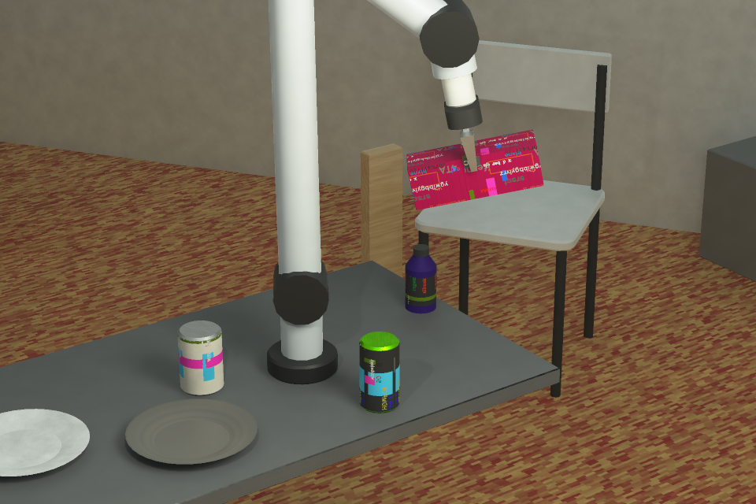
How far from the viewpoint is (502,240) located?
14.524 ft

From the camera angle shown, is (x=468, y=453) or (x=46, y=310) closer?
(x=468, y=453)

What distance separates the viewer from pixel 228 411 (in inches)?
108.95

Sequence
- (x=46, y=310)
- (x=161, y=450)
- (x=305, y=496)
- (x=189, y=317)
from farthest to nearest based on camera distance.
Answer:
(x=46, y=310) → (x=305, y=496) → (x=189, y=317) → (x=161, y=450)

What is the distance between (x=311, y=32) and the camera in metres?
2.675

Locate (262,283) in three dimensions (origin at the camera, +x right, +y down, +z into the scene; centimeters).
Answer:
(-35.9, 9.7, 524.3)

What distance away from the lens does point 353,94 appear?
229.94 inches

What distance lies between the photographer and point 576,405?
4.517m

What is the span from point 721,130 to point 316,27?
1416mm

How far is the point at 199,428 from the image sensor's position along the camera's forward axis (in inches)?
107.81

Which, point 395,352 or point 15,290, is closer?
point 395,352

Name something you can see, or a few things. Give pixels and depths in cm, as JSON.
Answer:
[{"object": "box", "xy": [491, 175], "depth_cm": 277.1}, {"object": "plate", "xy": [190, 431], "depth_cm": 272.9}]

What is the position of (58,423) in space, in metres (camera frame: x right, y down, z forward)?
(-0.519, 0.278, 2.739)

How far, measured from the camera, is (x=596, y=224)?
474.5cm

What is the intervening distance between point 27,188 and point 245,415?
3.430 m

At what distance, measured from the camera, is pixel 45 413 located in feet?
9.065

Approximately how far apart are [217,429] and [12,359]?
2184 millimetres

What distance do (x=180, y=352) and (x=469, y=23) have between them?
729 millimetres
